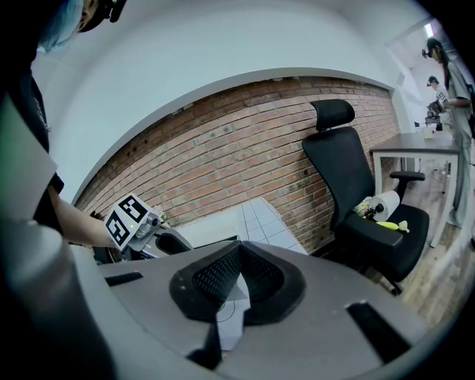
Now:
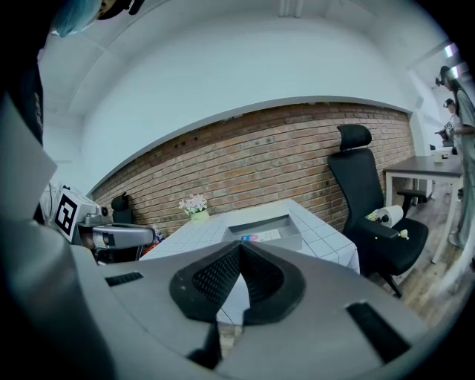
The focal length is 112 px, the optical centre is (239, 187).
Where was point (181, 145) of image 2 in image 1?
[133, 151]
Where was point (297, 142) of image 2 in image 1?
[262, 127]
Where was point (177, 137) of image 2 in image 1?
[128, 143]
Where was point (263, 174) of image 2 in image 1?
[224, 171]
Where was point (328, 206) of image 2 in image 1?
[310, 199]
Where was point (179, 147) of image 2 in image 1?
[131, 154]
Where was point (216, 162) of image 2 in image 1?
[169, 165]
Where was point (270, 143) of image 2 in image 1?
[229, 133]
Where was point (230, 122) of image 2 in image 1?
[180, 114]
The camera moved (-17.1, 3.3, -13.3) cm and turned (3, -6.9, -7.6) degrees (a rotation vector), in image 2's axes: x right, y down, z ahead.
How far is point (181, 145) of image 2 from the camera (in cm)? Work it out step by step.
In image 1: (133, 151)
Lens distortion: too large to triangulate
Estimated depth ≈ 85.2 cm
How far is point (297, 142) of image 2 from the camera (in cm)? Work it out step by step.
In image 1: (262, 127)
Lens distortion: too large to triangulate
Estimated depth ≈ 74.3 cm
